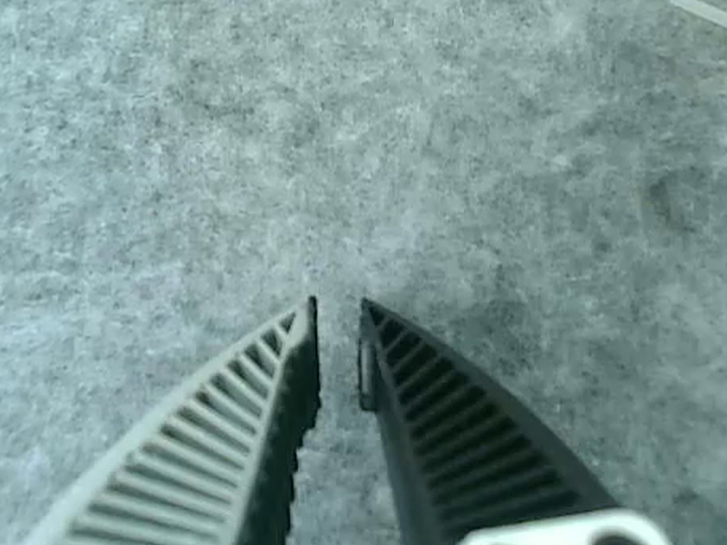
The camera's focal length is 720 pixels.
**I want to know how far the surface at (26, 274) is from the camera. Answer in cm. Return JSON.**
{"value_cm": 14.3}

**How far is the surface at (104, 125) to the surface at (555, 123), in cm? Return JSON.**
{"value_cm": 9.2}

**How far off is the surface at (67, 96) from whoever took this picture, in cm? Return JSON.**
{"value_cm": 14.8}

**Depth of the surface at (582, 255) from the viewer, in cm? Return JSON.**
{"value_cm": 14.3}

**How far is the surface at (67, 96) to the surface at (708, 368), in cm? Return JSON.**
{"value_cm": 13.9}

**Compute the norm of the vector from the surface at (26, 274) to the surface at (689, 383). Answer in cm. Return JSON.**
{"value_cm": 13.1}

**How far does the camera sit from the surface at (104, 125), in cm? Return JSON.**
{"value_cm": 14.7}

